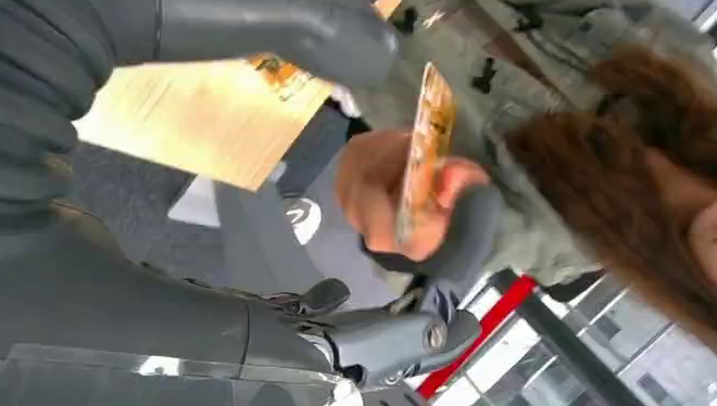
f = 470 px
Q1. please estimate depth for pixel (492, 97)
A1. 711 mm

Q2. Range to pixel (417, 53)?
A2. 758 mm

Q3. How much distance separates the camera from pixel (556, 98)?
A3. 667 mm

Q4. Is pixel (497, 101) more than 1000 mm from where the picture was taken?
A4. no

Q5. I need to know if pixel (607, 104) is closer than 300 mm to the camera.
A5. no

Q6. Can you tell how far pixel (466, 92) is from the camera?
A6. 730 mm

